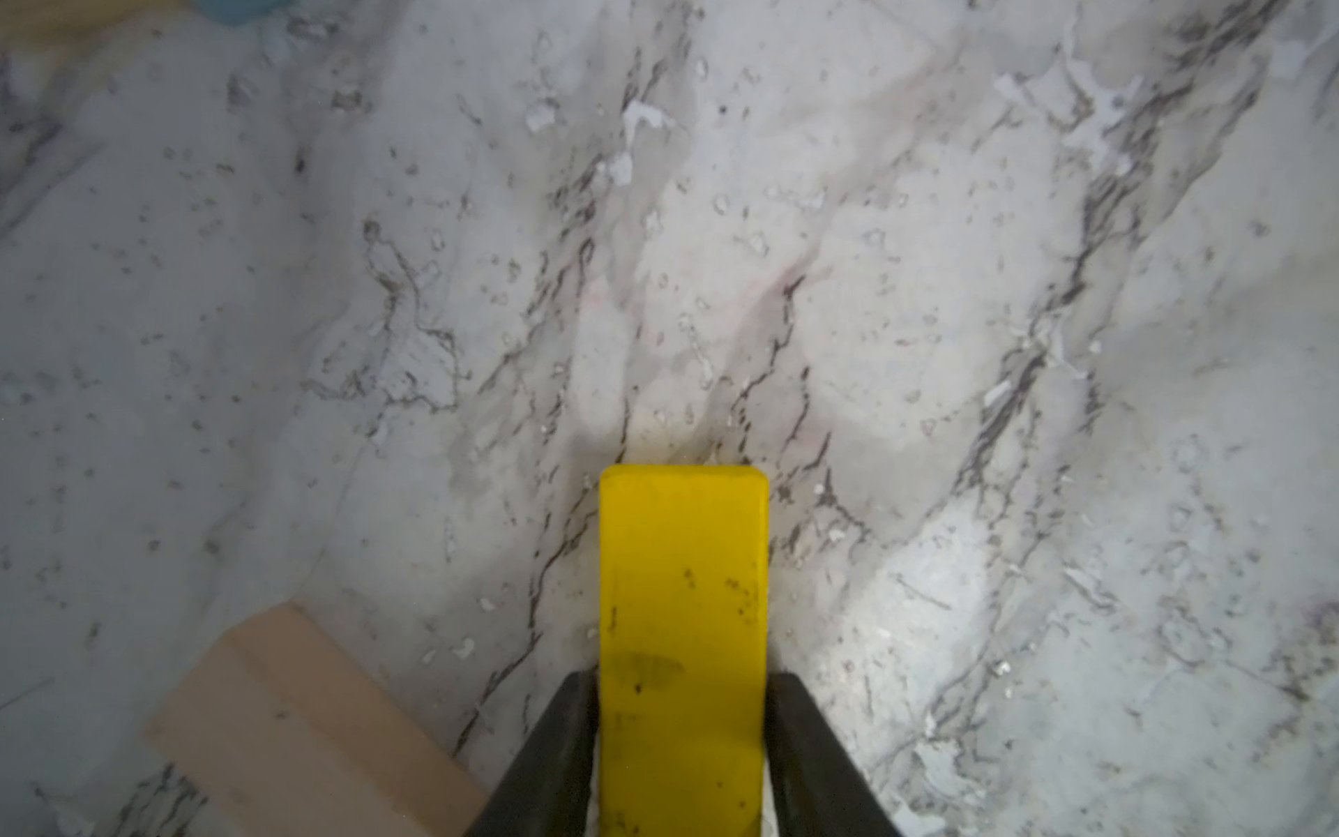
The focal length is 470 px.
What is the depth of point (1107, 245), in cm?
9.6
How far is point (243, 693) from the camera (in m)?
0.087
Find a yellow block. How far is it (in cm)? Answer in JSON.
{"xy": [681, 518], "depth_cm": 7.8}
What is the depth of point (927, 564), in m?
0.099
